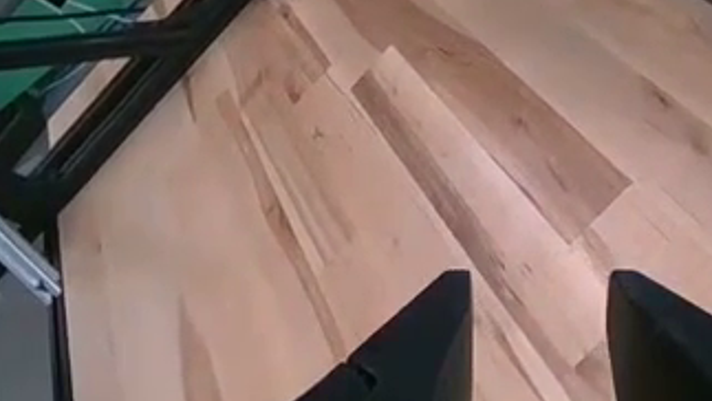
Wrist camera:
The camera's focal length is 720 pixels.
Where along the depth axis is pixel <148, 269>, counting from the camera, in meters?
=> Somewhere near 0.593 m.
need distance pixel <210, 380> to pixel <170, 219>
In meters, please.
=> The distance is about 0.168 m.
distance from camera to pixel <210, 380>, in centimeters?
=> Pixel <210, 380> sits about 48.1 cm away.
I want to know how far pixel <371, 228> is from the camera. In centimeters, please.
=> Pixel <371, 228> sits about 44.0 cm away.
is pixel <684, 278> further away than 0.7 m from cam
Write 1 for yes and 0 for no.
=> 0
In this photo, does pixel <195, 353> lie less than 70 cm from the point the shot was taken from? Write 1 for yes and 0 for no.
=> 1
